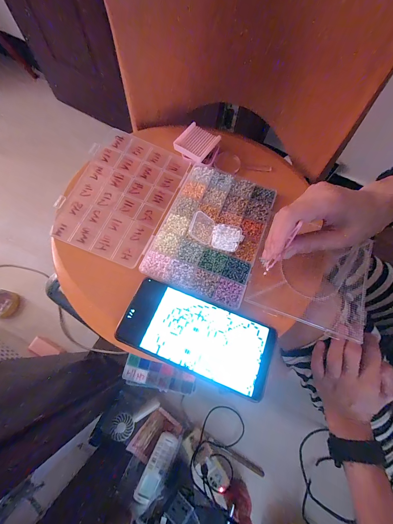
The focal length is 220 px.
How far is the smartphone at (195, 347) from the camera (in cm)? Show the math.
Edges: (127, 307), (269, 367)
Actual span across the line of sight ≈ 17.0 cm
Apparent span = √((269 - 127)² + (367 - 307)²) = 154 px
Distance = focal length × actual span / apparent span = 220 × 17.0 / 154 = 24.3 cm
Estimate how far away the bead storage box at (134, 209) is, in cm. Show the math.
Edges: (57, 202), (248, 280)
Actual span across the line of sight ≈ 28.0 cm
Apparent span = √((248 - 57)² + (280 - 202)²) = 206 px
Distance = focal length × actual span / apparent span = 220 × 28.0 / 206 = 29.9 cm
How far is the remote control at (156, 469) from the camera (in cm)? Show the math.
Edges: (173, 434), (140, 505)
Actual span across the line of sight ≈ 17.8 cm
Apparent span = √((173 - 140)² + (505 - 434)²) = 78 px
Distance = focal length × actual span / apparent span = 220 × 17.8 / 78 = 50.2 cm
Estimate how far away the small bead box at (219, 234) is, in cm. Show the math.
Edges: (191, 221), (241, 242)
Actual span across the line of sight ≈ 7.1 cm
Apparent span = √((241 - 191)² + (242 - 221)²) = 54 px
Distance = focal length × actual span / apparent span = 220 × 7.1 / 54 = 28.9 cm
